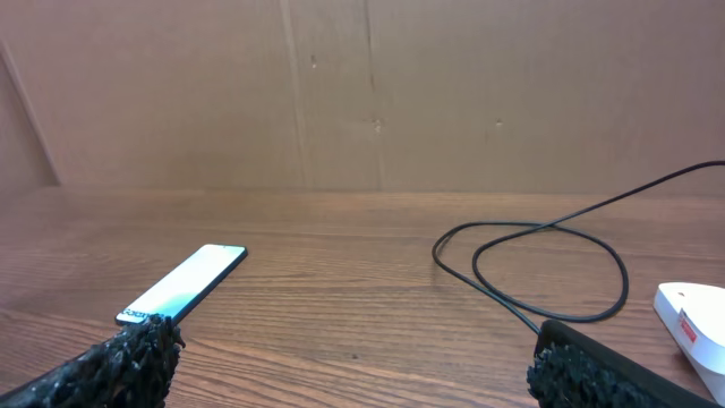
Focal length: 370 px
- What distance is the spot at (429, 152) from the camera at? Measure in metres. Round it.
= 0.61
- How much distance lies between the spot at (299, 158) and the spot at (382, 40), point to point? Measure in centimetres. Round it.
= 25
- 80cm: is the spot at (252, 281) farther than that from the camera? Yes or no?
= no
